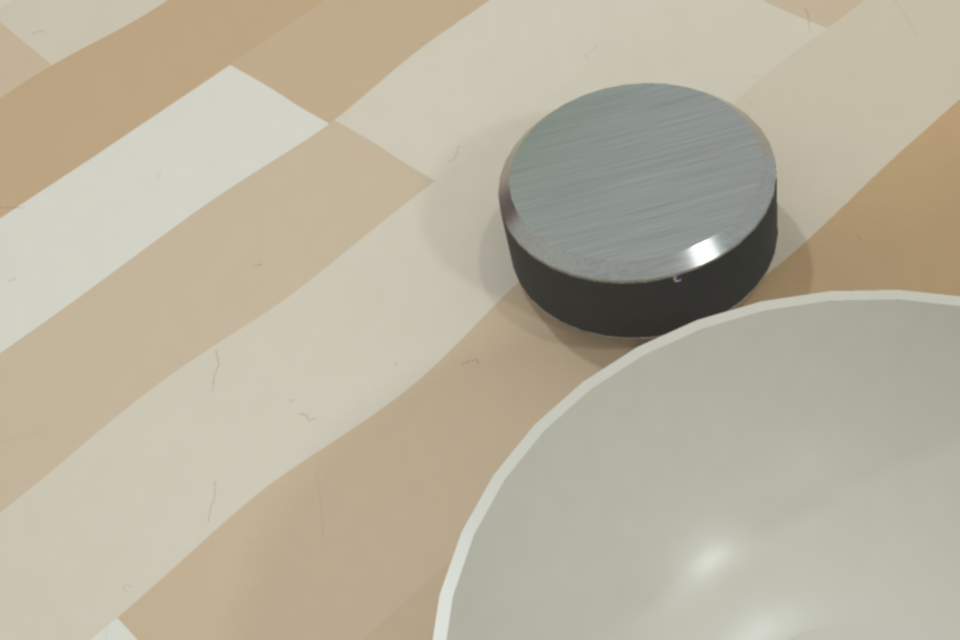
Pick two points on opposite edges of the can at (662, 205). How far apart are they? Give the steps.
Physical size ~ 8.2 cm
Endpoints: (507, 240), (776, 180)
Size in the image = sqrt((776 - 507)**2 + (240 - 180)**2) = 276 px
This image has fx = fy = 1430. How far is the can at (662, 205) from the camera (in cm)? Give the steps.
Distance = focal length * physical size / size in the image = 1430 * 8.2 / 276 = 42.5 cm
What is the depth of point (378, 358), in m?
0.450
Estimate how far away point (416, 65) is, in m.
0.541
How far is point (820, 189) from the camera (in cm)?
46.5
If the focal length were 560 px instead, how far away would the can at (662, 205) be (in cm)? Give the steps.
Distance = focal length * physical size / size in the image = 560 * 8.2 / 276 = 16.6 cm
